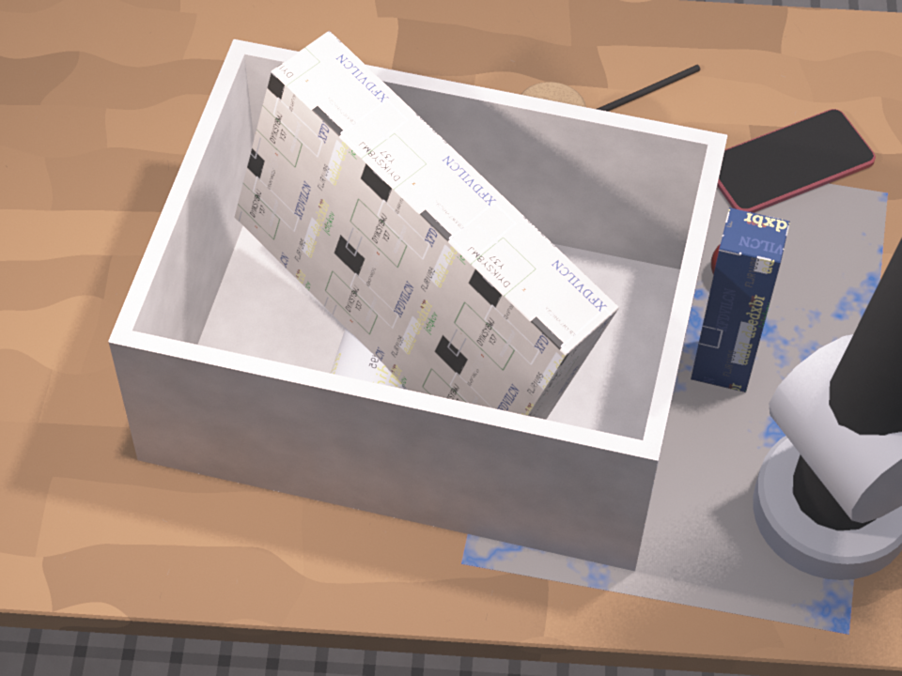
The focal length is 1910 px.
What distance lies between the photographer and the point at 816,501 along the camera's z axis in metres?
1.426

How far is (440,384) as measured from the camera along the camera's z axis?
4.725 ft

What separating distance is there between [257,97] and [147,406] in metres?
0.289

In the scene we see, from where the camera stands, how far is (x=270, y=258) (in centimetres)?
161.6

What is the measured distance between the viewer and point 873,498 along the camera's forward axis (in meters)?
1.354

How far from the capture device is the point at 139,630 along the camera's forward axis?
4.753 ft

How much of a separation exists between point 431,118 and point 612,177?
153mm

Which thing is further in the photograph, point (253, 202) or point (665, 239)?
point (665, 239)

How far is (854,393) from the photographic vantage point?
131.7cm

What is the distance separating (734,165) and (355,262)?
1.369ft

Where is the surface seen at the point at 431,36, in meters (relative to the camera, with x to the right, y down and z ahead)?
(-0.018, -0.279, 1.762)

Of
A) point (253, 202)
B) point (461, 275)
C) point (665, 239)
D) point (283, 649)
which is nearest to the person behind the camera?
point (461, 275)

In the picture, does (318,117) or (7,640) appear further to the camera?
(7,640)

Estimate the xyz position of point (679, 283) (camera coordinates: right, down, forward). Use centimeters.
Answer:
(16.8, -4.0, 140.3)

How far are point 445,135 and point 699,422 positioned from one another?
0.309 meters

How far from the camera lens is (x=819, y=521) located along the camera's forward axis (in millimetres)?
1441

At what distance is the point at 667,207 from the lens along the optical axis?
1550 mm

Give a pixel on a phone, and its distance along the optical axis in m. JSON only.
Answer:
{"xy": [792, 161], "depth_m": 1.675}
